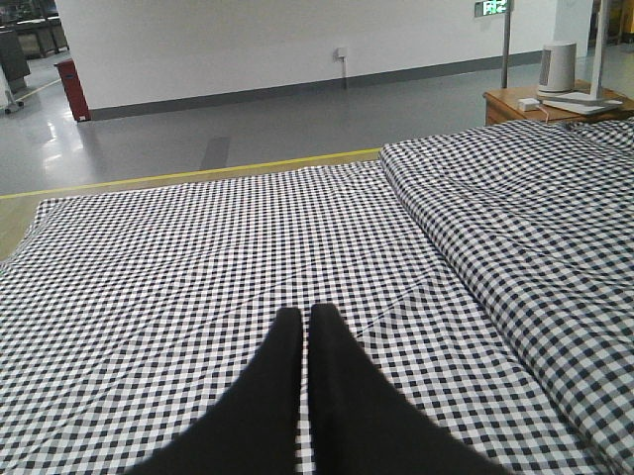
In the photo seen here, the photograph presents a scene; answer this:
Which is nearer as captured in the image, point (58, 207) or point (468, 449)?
point (468, 449)

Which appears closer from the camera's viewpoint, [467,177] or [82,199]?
[467,177]

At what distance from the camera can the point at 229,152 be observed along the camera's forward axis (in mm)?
3375

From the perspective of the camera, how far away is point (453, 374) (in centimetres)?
69.7

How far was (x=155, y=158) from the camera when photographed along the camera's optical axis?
136.88 inches

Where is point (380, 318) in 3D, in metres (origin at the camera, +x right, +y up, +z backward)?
(0.128, -0.169, -0.819)

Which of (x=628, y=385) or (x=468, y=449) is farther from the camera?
(x=628, y=385)

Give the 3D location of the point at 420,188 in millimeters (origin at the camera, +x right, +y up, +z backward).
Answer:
(270, 66, -1142)

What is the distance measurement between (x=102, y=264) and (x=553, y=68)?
167.7cm

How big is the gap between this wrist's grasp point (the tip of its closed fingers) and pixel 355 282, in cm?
81.7

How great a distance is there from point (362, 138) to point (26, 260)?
2.46 m

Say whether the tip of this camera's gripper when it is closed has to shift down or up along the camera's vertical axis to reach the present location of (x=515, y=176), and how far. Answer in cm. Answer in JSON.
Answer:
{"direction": "up", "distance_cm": 12.0}

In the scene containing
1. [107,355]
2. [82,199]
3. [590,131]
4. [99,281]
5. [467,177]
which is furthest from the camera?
[82,199]

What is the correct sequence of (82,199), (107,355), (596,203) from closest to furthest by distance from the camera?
(107,355), (596,203), (82,199)

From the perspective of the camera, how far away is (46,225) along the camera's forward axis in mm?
1375

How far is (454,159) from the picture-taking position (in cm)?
124.6

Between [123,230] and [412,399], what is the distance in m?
0.89

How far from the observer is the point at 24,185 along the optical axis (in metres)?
3.34

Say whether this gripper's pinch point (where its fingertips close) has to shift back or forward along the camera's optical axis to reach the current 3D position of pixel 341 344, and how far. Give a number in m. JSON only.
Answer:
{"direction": "back", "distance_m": 0.025}

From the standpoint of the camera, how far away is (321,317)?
107 millimetres

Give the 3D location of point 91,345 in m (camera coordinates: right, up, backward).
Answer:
(-0.368, -0.224, -0.859)

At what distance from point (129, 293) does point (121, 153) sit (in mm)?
2944

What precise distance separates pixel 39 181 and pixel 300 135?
182.9 cm

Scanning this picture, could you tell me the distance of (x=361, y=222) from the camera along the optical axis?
1.14 m

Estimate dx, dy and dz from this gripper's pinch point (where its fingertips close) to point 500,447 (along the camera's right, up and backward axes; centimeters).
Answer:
(23.4, -24.5, -46.9)

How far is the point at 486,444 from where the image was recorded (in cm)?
59.4

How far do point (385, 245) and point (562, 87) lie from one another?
125.5 cm
